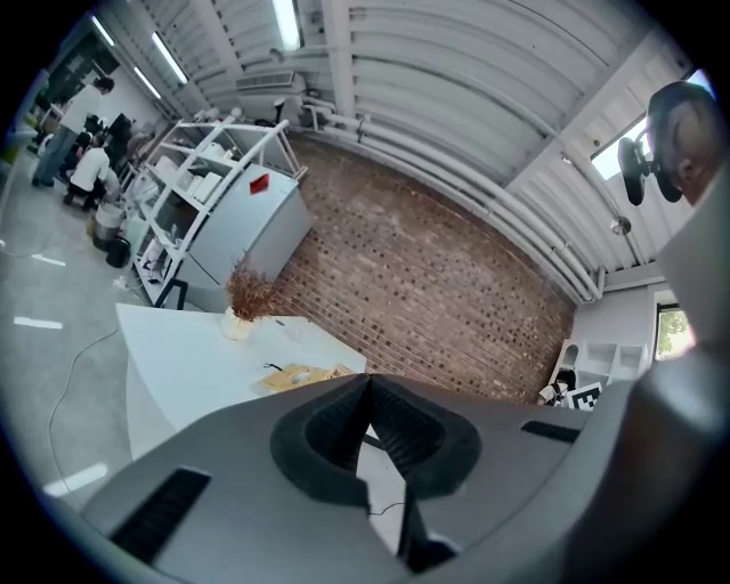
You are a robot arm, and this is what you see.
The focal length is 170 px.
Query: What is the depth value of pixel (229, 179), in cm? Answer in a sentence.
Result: The distance between the lens and pixel (229, 179) is 95.3 cm.
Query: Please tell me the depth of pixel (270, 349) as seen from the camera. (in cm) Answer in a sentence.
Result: The camera sees pixel (270, 349) at a depth of 56.3 cm.
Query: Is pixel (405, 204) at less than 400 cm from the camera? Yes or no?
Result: Yes.
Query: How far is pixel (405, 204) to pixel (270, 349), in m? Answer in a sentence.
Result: Between pixel (405, 204) and pixel (270, 349), the distance is 1.695 m.
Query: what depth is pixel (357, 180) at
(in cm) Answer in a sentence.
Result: The distance between the lens and pixel (357, 180) is 166.7 cm.
